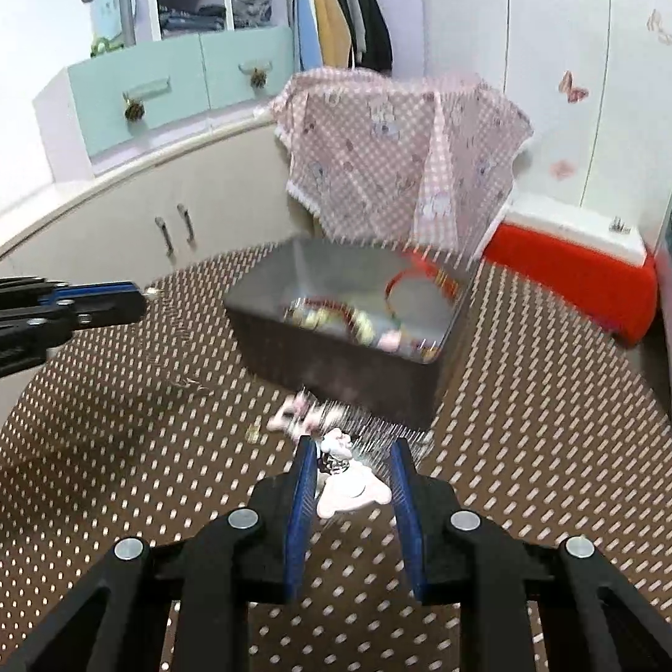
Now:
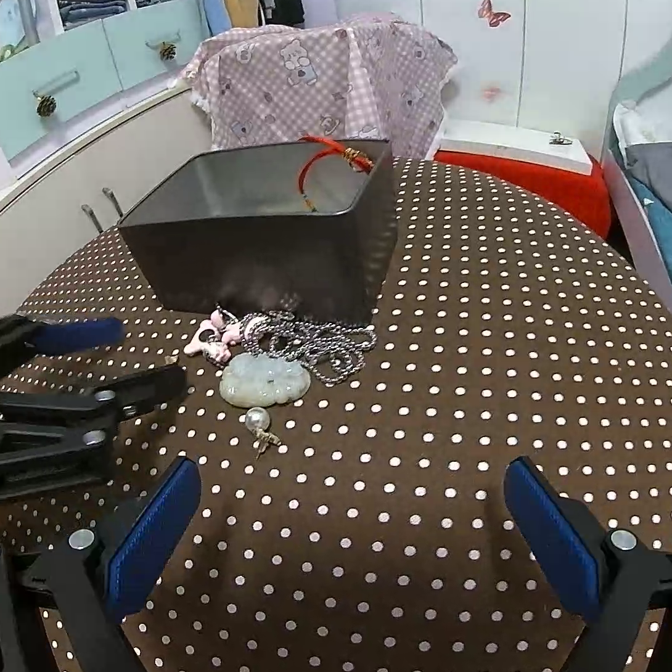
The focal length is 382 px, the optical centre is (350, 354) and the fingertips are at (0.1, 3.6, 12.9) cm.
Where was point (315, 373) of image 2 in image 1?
[378, 469]
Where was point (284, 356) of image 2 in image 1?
[356, 450]
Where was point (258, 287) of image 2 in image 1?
[340, 384]
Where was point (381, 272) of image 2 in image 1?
[447, 382]
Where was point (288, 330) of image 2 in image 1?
[362, 427]
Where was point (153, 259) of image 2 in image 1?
[245, 329]
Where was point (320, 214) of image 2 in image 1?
[411, 357]
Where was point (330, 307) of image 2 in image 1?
[400, 419]
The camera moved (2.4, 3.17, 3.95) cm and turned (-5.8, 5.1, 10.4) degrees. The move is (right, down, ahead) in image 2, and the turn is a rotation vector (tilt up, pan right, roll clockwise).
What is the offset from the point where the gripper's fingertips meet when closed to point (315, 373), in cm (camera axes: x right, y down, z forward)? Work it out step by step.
In image 1: (378, 469)
Lens distortion: small
Corrected for the turn = (378, 469) rotated by (5.8, -5.1, -10.4) degrees = (360, 424)
Parallax in y = 424 − 373 = 51 px
Pixels from centre = 424 − 354 = 70 px
Depth = (focal length × move down − pixels from centre × move ahead) / parallax = (382 × 3.17 − 70 × 3.95) / 51 = (1210.94 − 276.5) / 51 = 934.44 / 51 = 18.3 cm
Right of the camera = (x − centre x) × depth / focal length = (315 − 350) × 18.3 / 382 = -1.7 cm
Down from the camera = (y − centre y) × depth / focal length = (373 − 354) × 18.3 / 382 = 0.9 cm
Offset = (right, down, depth) − fingertips = (-1.7, 0.9, 18.3) − (0.1, 3.6, 12.9) = (-1.8, -2.7, 5.4) cm
Is that point where the fingertips would close? no
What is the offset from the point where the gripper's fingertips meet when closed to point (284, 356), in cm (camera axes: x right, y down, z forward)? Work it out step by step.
In image 1: (356, 450)
Lens distortion: small
Corrected for the turn = (356, 450) rotated by (5.8, -5.1, -10.4) degrees = (336, 410)
Parallax in y = 410 − 356 = 54 px
Pixels from centre = 410 − 354 = 56 px
Depth = (focal length × move down − pixels from centre × move ahead) / parallax = (382 × 3.17 − 56 × 3.95) / 54 = (1210.94 − 221.2) / 54 = 989.74 / 54 = 18.3 cm
Right of the camera = (x − centre x) × depth / focal length = (284 − 350) × 18.3 / 382 = -3.2 cm
Down from the camera = (y − centre y) × depth / focal length = (356 − 354) × 18.3 / 382 = 0.1 cm
Offset = (right, down, depth) − fingertips = (-3.2, 0.1, 18.3) − (0.1, 3.6, 12.9) = (-3.3, -3.5, 5.4) cm
Is that point where the fingertips would close? no
